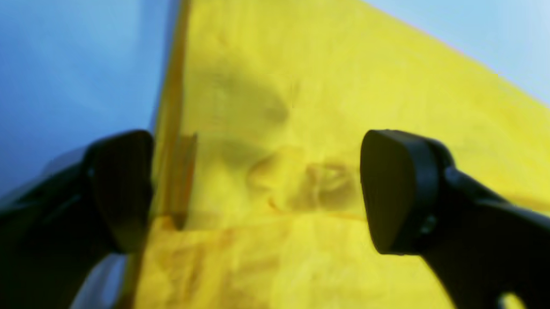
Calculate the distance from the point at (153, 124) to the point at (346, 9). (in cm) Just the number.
11.2
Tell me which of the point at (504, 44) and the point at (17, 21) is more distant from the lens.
point at (504, 44)
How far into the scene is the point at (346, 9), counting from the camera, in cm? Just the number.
15.3
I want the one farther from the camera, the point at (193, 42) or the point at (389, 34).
point at (389, 34)
